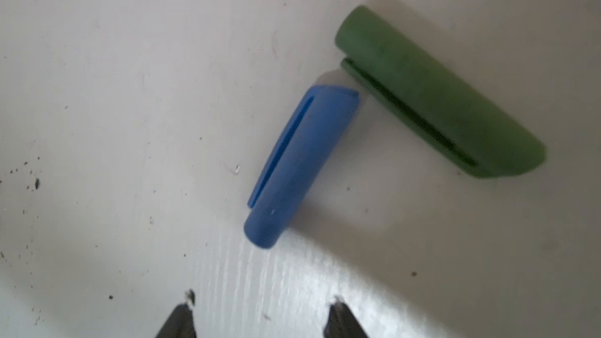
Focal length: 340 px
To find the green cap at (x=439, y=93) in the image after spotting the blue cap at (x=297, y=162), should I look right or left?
Right.
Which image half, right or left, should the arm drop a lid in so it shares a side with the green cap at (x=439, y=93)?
Right.
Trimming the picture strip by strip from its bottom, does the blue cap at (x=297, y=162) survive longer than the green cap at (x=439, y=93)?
No.
